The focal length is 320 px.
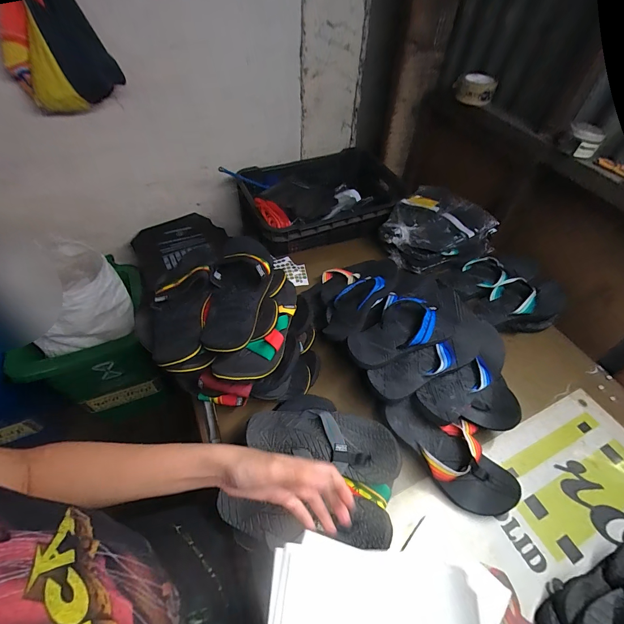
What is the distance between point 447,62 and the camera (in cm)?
101.2

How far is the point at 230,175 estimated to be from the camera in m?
1.13

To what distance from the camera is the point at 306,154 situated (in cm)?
122.9

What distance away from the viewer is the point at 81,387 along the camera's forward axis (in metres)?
1.10

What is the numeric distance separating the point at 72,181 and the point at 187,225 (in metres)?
0.36

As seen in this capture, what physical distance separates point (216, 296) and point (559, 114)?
84.3cm

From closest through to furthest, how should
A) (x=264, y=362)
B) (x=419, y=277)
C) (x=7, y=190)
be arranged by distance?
(x=264, y=362) → (x=419, y=277) → (x=7, y=190)

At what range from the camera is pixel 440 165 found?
120.0 centimetres

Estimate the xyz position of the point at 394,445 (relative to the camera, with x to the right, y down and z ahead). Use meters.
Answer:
(0.134, 0.217, 0.527)

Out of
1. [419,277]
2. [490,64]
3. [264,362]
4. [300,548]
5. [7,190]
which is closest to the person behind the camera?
[300,548]

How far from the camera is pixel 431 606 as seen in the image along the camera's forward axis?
0.25 meters

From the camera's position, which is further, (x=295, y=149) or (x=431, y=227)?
(x=295, y=149)

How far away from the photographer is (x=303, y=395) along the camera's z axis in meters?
0.65

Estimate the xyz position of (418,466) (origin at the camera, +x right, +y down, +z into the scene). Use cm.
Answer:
(19.9, 29.0, 60.5)

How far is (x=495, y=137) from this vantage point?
1069 mm

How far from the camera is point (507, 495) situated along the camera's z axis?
1.800 ft

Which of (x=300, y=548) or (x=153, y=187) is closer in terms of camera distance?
(x=300, y=548)

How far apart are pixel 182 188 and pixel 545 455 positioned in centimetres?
129.7

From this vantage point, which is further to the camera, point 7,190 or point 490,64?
point 7,190

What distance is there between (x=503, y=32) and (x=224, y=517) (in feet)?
4.22

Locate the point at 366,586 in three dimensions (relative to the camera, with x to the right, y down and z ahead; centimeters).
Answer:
(4.5, 23.1, 27.2)

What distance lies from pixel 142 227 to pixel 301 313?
87.5 cm

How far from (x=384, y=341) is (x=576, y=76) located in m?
0.70
